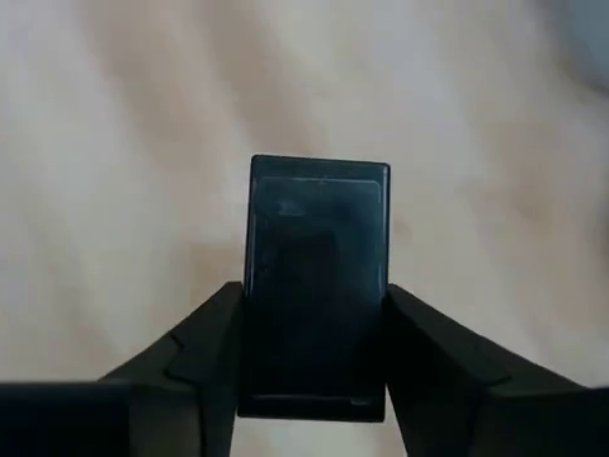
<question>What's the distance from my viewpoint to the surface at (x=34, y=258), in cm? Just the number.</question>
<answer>15.1</answer>
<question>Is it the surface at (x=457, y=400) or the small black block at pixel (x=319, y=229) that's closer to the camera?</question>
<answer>surface at (x=457, y=400)</answer>
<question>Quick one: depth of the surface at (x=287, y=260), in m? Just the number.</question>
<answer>0.093</answer>
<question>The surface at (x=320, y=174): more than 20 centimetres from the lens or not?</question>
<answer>no</answer>
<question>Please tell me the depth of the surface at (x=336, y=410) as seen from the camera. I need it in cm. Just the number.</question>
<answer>9.1</answer>
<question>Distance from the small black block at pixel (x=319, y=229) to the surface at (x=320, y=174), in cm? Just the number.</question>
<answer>1.3</answer>
